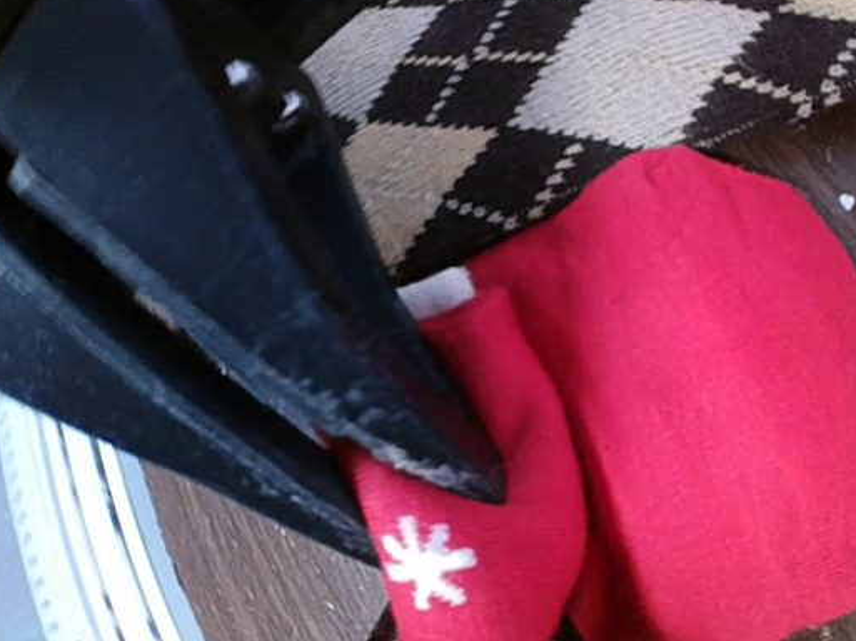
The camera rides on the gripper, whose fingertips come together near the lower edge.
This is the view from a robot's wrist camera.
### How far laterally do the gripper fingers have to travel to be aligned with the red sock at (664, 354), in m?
Right 0.028 m

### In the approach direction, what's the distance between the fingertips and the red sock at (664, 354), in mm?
9 mm

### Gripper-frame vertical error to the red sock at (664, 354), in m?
Up 0.050 m

